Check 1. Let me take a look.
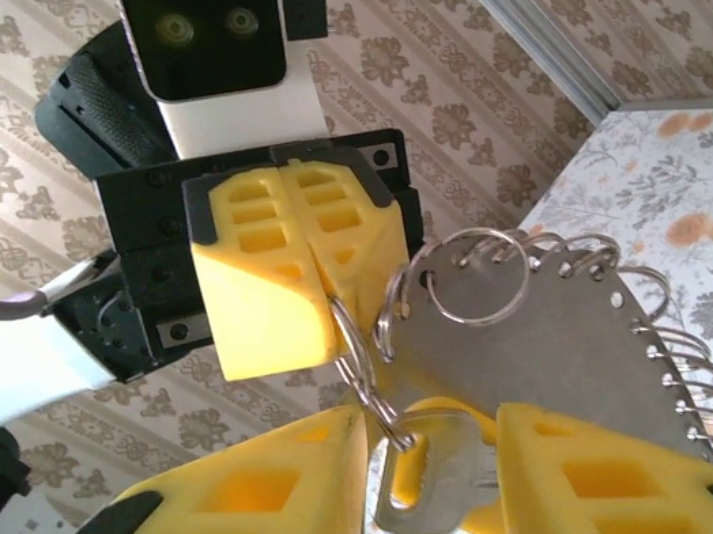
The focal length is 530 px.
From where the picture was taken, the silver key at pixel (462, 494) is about 11.9 centimeters away.
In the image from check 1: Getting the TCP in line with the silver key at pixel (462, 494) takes 0.7 centimeters right and 3.3 centimeters down.
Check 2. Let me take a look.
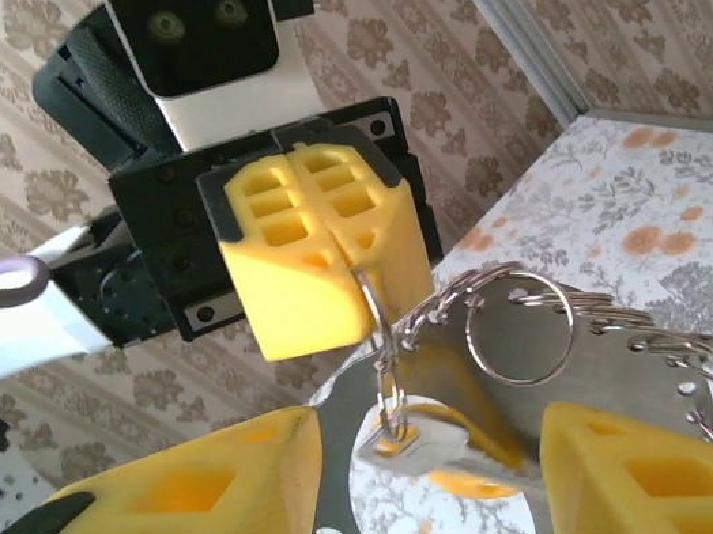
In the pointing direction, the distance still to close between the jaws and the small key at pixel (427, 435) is 1.4 centimeters.
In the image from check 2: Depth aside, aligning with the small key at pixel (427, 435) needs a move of 0.0 centimeters left and 1.7 centimeters down.
